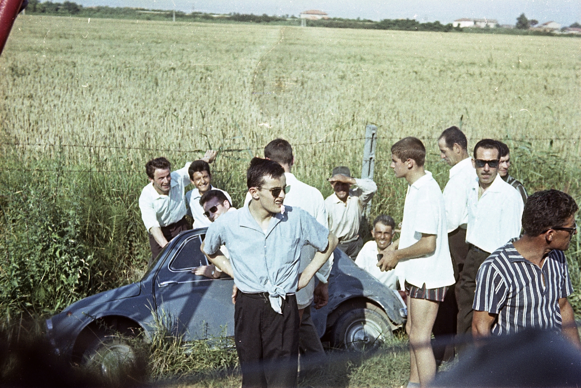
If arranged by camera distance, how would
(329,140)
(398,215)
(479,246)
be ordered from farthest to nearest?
(329,140) → (398,215) → (479,246)

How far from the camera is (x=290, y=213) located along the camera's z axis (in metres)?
3.37

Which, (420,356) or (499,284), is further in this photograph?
(420,356)

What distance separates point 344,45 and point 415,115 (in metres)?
18.7

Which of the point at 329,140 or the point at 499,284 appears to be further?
the point at 329,140

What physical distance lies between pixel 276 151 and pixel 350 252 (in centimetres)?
244

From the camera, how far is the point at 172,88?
43.6ft

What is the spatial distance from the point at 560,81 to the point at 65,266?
20.6 meters

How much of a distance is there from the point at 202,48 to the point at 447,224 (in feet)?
72.8

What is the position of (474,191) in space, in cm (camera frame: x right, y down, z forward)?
(151, -2, 454)

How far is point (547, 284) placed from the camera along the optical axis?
2.83m

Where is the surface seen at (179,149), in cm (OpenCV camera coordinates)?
(-170, -69, 848)

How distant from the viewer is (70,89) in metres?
12.4

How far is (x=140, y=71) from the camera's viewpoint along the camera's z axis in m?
16.3

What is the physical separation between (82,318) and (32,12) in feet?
104

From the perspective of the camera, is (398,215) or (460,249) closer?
(460,249)

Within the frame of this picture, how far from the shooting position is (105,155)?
786cm

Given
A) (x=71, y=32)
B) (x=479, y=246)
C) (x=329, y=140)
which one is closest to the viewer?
(x=479, y=246)

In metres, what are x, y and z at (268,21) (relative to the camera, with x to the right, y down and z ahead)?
(-1.39, -10.74, 34.47)

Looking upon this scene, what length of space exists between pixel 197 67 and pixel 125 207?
11882mm

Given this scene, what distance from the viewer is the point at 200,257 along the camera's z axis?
4.57m

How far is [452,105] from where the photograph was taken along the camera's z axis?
15.1 metres

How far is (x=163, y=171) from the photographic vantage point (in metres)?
5.63
